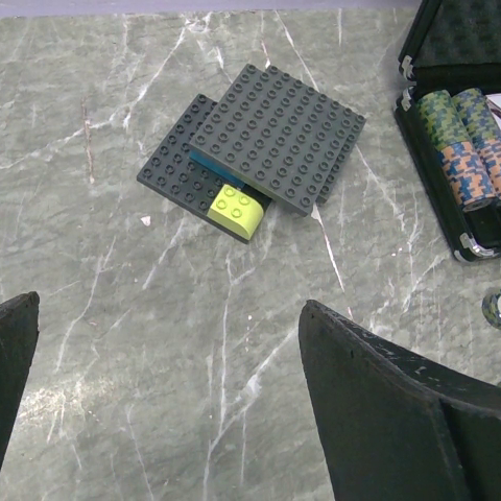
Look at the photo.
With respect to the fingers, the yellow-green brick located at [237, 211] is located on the right.
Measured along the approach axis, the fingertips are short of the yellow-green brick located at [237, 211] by 0.22 m.
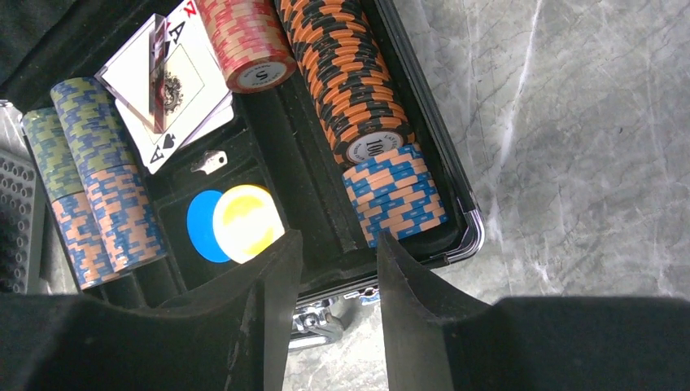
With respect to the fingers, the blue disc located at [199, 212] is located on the left.
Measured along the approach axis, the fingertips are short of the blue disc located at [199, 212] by 0.06 m.
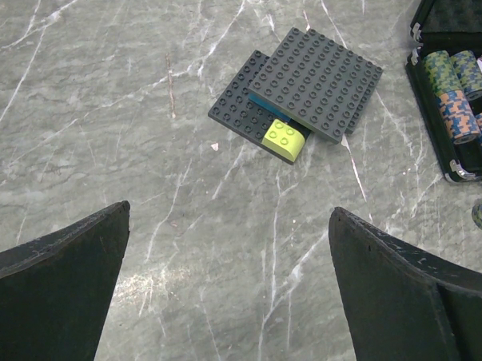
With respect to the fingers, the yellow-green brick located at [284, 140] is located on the right.
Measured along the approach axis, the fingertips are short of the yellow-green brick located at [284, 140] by 0.22 m.
